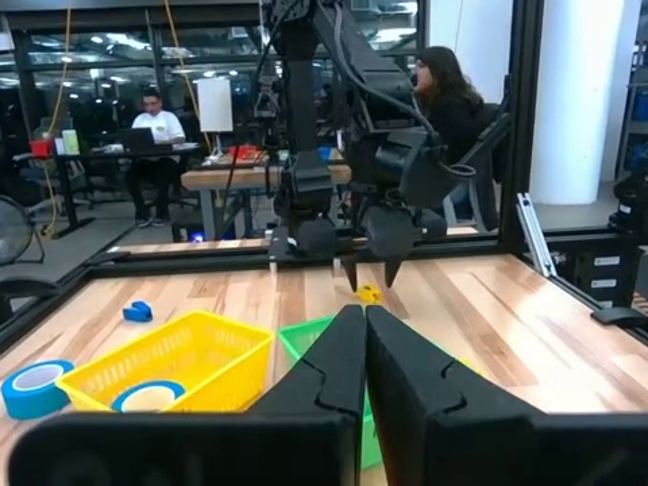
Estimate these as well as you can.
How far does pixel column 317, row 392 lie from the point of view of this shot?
0.063 m
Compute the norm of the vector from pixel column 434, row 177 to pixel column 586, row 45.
3.747 m
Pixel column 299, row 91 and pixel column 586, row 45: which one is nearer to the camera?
pixel column 299, row 91
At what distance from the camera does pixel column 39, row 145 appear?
3.407 m
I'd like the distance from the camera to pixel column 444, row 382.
0.066 m
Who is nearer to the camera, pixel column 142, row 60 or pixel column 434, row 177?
pixel column 434, row 177
